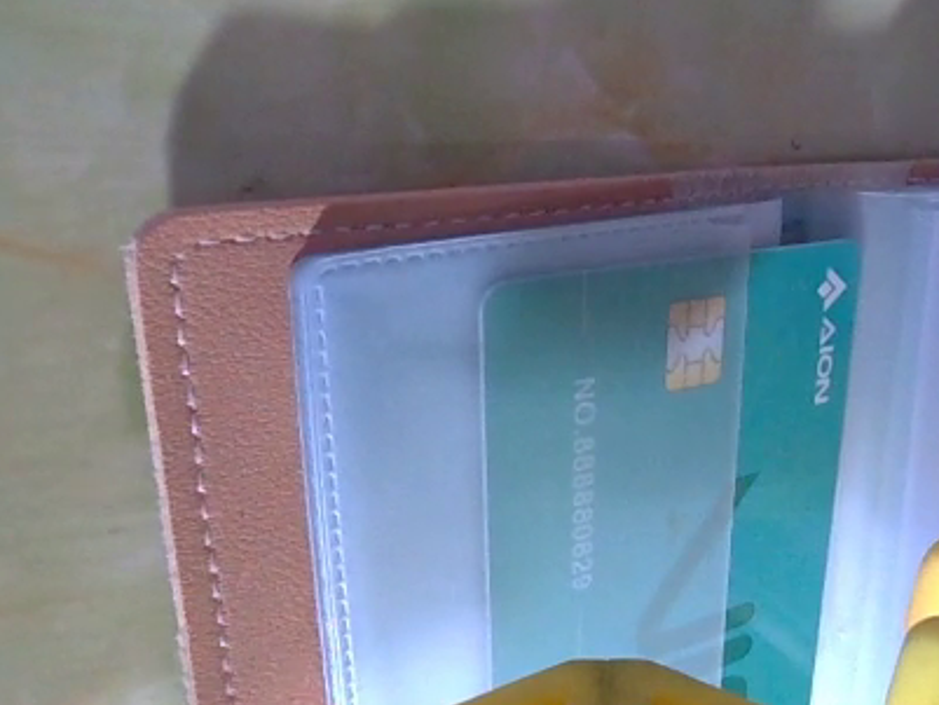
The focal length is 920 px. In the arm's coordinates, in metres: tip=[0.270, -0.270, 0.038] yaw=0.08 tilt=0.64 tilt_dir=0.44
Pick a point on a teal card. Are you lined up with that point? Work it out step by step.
Teal card: at (619, 483)
Going straight down, the gripper lands at: (533, 589)
Offset right in the image ≈ 0.011 m
Offset up in the image ≈ 0.011 m
Image right, in the arm's axes = (cos(yaw), sin(yaw)) = (cos(0.08), sin(0.08)) = (0.997, 0.080)
Image up, in the arm's axes = (-sin(yaw), cos(yaw)) = (-0.080, 0.997)
Move = offset right × image right + offset up × image up = 0.011 × (0.997, 0.080) + 0.011 × (-0.080, 0.997) = (0.010, 0.012) m
New position = tip + move = (0.270, -0.270) + (0.010, 0.012) = (0.280, -0.258) m
Length of the move = √(0.010² + 0.012²) = 0.016 m
Lined up (within 0.02 m)? 0.016 < 0.02, so yes
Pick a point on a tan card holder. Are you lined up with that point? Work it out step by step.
Tan card holder: at (197, 507)
Going straight down, the gripper lands at: (533, 589)
Offset right in the image ≈ -0.034 m
Offset up in the image ≈ 0.016 m
Image right, in the arm's axes = (cos(yaw), sin(yaw)) = (cos(0.08), sin(0.08)) = (0.997, 0.080)
Image up, in the arm's axes = (-sin(yaw), cos(yaw)) = (-0.080, 0.997)
Move = offset right × image right + offset up × image up = -0.034 × (0.997, 0.080) + 0.016 × (-0.080, 0.997) = (-0.035, 0.013) m
New position = tip + move = (0.270, -0.270) + (-0.035, 0.013) = (0.235, -0.257) m
Length of the move = √((-0.035)² + 0.013²) = 0.037 m
Lined up (within 0.02 m)? 0.037 ≥ 0.02, so no
